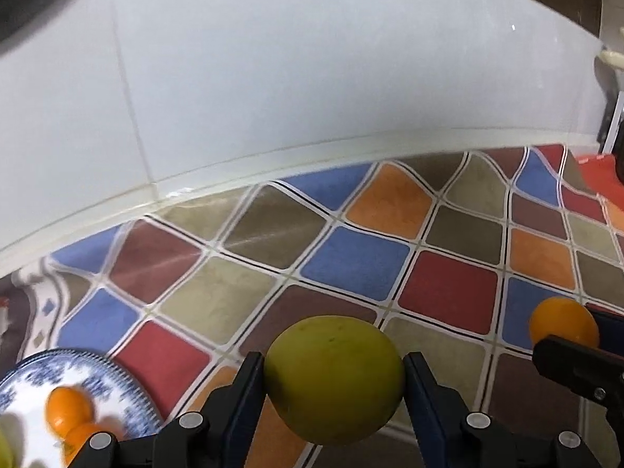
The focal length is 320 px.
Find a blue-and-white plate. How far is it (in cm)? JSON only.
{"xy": [75, 364], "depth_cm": 16.3}
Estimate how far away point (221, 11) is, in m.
0.17
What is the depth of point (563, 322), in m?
0.12
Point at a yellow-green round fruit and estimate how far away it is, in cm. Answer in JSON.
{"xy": [335, 380], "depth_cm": 9.9}
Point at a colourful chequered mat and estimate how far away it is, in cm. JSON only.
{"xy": [448, 283], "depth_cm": 23.2}
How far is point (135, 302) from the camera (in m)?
0.22
